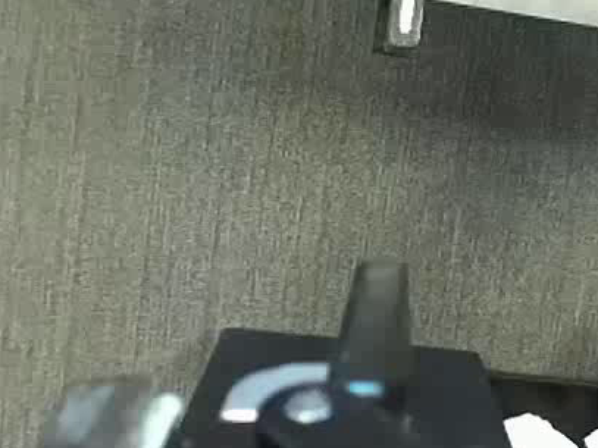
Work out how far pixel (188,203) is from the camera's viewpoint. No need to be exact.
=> It's about 145 cm away.
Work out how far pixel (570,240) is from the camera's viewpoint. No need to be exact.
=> It's about 142 cm away.
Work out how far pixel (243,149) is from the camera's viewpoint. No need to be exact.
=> It's about 143 cm away.
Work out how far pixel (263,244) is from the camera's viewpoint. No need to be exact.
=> It's about 145 cm away.
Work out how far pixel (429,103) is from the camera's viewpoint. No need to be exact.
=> It's about 140 cm away.
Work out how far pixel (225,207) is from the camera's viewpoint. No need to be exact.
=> It's about 145 cm away.
